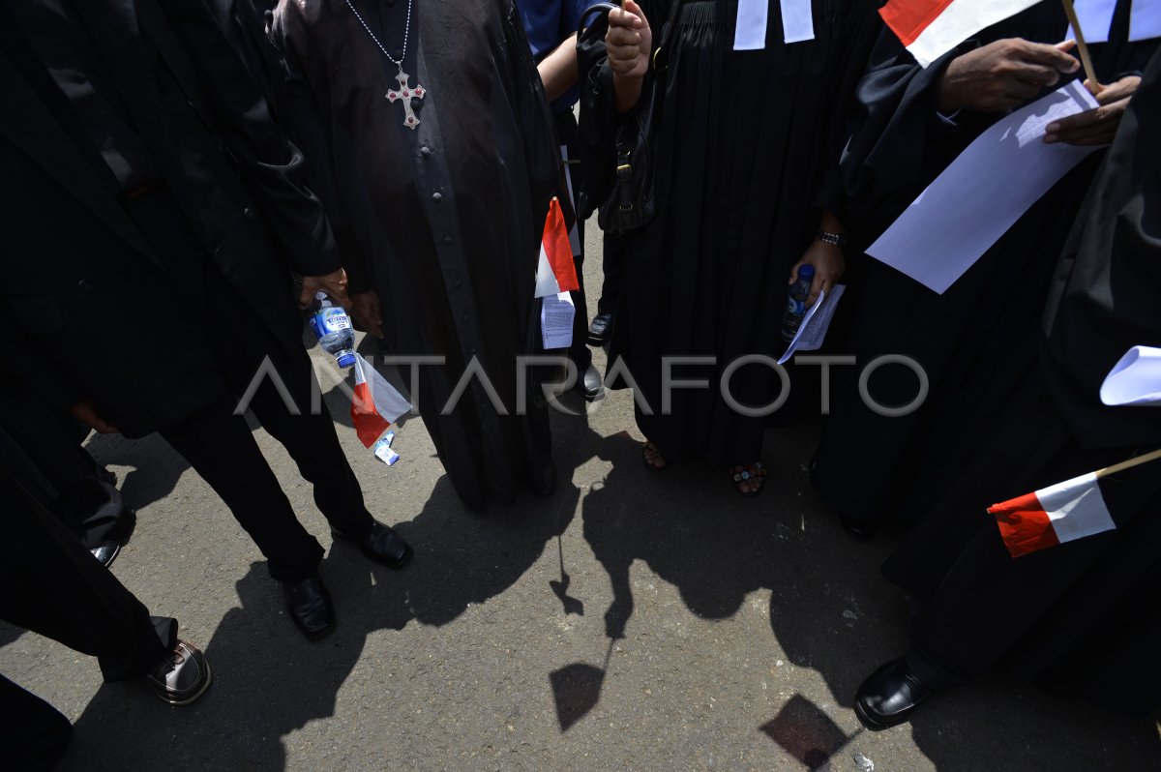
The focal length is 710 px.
Any idea how far the small indonesian flag @ (1053,516) is from the black trousers @ (268,404)? Report lengths in metres. No need to be exact. Tell me briefly. Roughly 1.3 m in a straight line.
Estimate the true distance between the plastic water bottle @ (796,302) and the spot at pixel (657,606). Report lengths in metres. No need to be exact. Tell me briefly. About 0.7 m apart.
Okay, the black trousers @ (268,404) versus the small indonesian flag @ (1053,516): which one's closer to the camera? Answer in a sentence. The small indonesian flag is closest.
How far would I have to move to get from the spot at pixel (439,1) to the black leather shoe @ (382,546) in a straight line? Report lengths in metres. No need to be exact. Tell me briefly. Just about 1.1 m.
how far away is the black leather shoe @ (382,546) from the camera in this shot
Report lengths in metres. No need to be exact. Answer in a sentence. I'd estimate 1.6 m.
Tell me which of the spot at pixel (439,1) and the spot at pixel (657,606) sits nearer to the lens. Tell me briefly. Going with the spot at pixel (439,1).
Can you measure the spot at pixel (470,42) to the spot at pixel (785,273)? Report lengths in metres. No need to be exact. Tell me briefly. Approximately 0.7 m.
